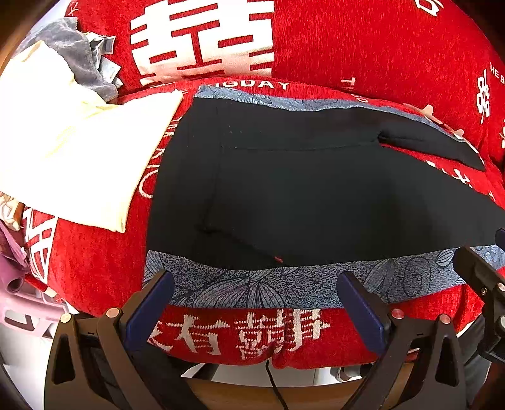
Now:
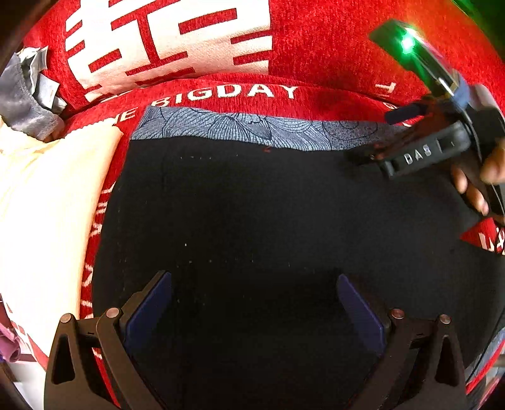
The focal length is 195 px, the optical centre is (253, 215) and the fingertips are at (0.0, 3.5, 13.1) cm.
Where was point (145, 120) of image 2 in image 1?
[201, 90]
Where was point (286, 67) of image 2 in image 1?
[282, 72]
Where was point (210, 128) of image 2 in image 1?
[238, 96]
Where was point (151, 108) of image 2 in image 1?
[204, 86]
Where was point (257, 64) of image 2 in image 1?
[264, 70]
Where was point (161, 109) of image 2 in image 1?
[210, 87]
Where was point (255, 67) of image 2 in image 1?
[263, 72]
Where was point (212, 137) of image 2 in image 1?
[240, 100]
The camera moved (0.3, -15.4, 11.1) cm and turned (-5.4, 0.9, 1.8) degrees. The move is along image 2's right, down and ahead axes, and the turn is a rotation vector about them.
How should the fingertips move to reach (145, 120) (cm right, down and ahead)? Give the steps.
Match in image 1: (201, 90)
Lens distortion: too large to triangulate
Depth by eye ≈ 16.0 cm
Right of the camera ≈ -11.1 cm
Down from the camera ≈ -9.7 cm
Offset = (right, down, depth) − fingertips = (-11.1, -9.7, 16.0) − (0.0, 3.5, 13.1) = (-11.1, -13.2, 2.9) cm
If I closed now, would that point be between the fingertips? no
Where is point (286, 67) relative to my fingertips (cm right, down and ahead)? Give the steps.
Match in image 1: (282, 72)
Lens distortion: too large to triangulate
Depth by eye ≈ 22.1 cm
Right of the camera ≈ 4.8 cm
Down from the camera ≈ -21.5 cm
Offset = (right, down, depth) − fingertips = (4.8, -21.5, 22.1) − (0.0, 3.5, 13.1) = (4.8, -25.0, 9.0) cm
If I closed now, would that point be between the fingertips? no
